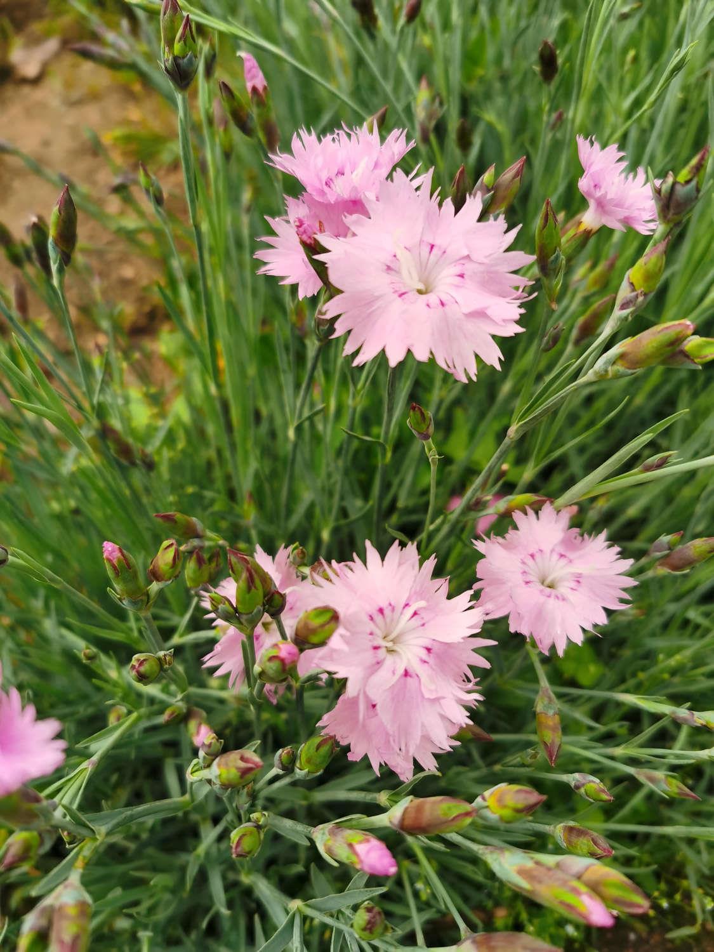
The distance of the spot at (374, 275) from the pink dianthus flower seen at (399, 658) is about 67 mm.
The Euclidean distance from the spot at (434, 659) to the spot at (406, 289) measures 66 mm.
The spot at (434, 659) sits 174 mm from the camera.
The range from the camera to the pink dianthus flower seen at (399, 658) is 171 mm.
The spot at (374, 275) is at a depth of 164 mm.
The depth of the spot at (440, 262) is 173 mm.
